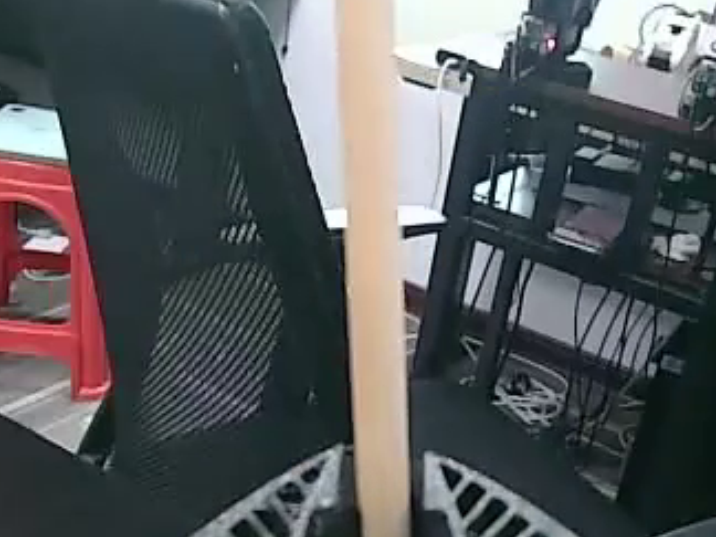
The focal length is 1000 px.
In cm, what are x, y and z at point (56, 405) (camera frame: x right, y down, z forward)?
(-51.1, 23.5, 176.1)

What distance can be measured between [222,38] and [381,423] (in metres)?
0.265

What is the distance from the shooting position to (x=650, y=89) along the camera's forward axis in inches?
51.10

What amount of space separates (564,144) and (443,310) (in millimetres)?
282

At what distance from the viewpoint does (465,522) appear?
112 millimetres

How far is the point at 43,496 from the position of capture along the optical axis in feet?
1.417

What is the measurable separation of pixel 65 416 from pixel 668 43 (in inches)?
45.22

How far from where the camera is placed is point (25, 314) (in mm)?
1897

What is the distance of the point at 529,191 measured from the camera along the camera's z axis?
4.411ft

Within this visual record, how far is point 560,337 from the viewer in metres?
1.645

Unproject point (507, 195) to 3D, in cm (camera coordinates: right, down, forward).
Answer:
(20.3, -10.0, 135.6)

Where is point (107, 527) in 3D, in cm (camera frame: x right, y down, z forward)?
(-10.2, 10.6, 41.8)

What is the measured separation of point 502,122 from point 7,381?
1027 mm

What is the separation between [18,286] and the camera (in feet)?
6.479

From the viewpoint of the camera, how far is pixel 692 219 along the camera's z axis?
1.277 metres

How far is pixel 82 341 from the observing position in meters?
1.747
